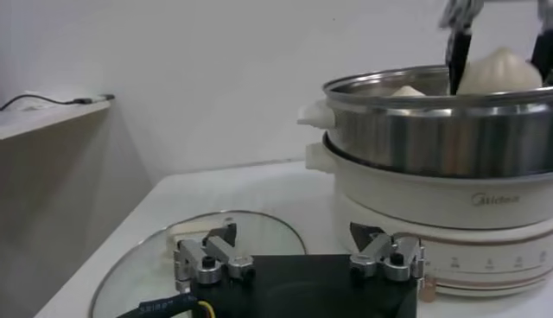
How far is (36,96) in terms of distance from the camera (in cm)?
63.5

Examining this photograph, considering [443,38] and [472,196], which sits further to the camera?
[443,38]

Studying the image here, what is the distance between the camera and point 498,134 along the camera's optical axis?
228 millimetres

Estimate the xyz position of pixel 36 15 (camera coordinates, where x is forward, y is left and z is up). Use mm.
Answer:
(620, 534, 322)

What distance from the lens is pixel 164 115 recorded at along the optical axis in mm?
696

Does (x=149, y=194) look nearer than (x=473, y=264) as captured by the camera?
No

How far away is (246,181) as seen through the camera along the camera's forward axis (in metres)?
0.652

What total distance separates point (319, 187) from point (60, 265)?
83.7cm

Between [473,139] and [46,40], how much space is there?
84.0 centimetres

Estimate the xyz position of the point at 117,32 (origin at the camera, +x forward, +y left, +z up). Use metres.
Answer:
(0.630, 0.364, 0.289)

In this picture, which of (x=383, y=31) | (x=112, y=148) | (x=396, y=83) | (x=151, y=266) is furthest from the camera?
(x=112, y=148)

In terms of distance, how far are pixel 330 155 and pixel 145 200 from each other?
1.486 ft

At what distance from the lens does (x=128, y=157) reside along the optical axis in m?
0.734

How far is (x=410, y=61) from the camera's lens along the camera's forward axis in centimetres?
64.1

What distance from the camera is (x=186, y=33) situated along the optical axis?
0.629m

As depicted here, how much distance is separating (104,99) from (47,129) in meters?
0.192

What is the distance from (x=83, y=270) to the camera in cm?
42.2

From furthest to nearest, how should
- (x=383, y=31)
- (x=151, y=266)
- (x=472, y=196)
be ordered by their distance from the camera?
(x=383, y=31), (x=151, y=266), (x=472, y=196)

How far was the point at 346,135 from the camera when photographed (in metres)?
0.320

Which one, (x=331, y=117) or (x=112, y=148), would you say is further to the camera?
(x=112, y=148)

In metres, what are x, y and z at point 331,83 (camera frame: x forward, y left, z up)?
(0.414, -0.076, 0.114)

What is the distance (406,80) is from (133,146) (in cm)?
64.5

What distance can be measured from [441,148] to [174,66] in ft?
1.965
